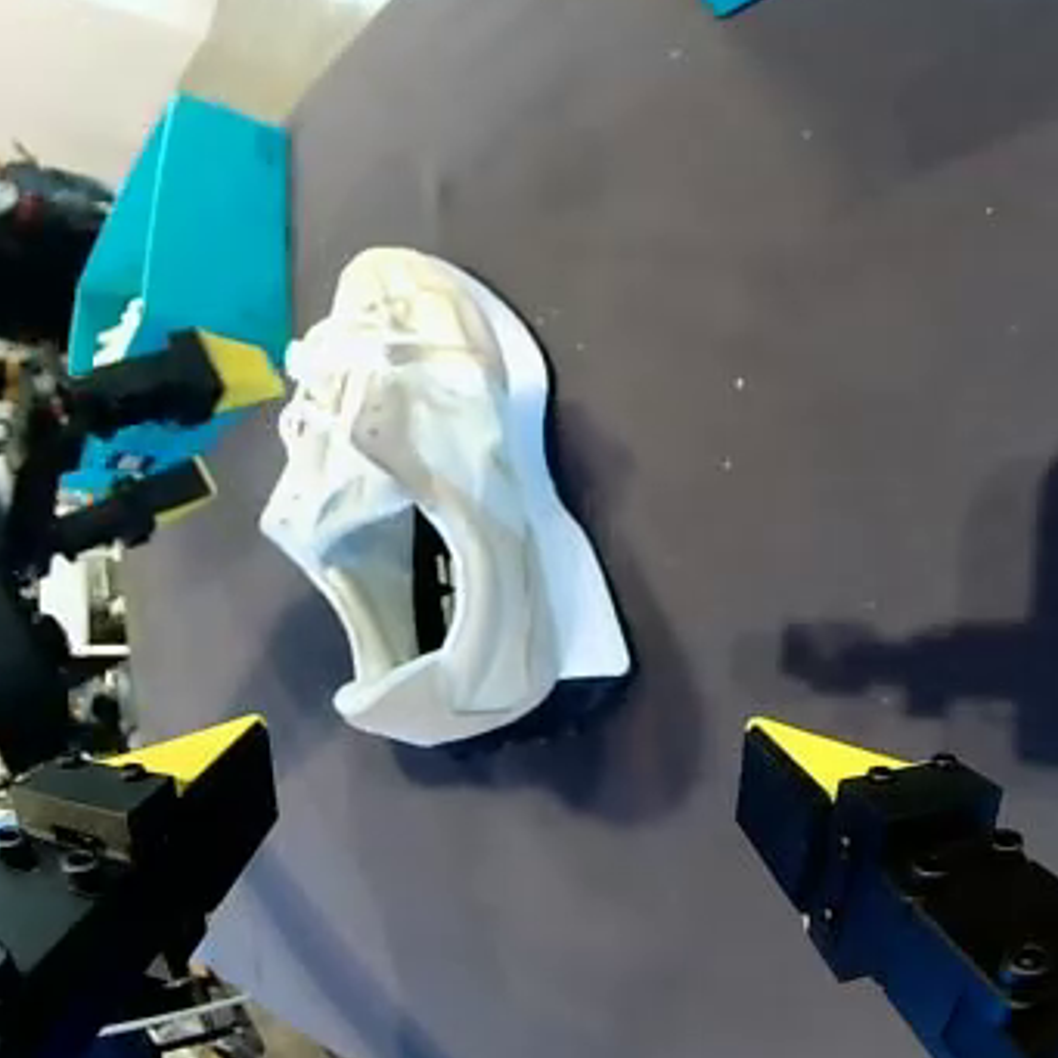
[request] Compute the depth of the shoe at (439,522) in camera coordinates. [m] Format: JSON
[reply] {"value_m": 0.255}
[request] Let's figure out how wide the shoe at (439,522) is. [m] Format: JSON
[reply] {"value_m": 0.138}
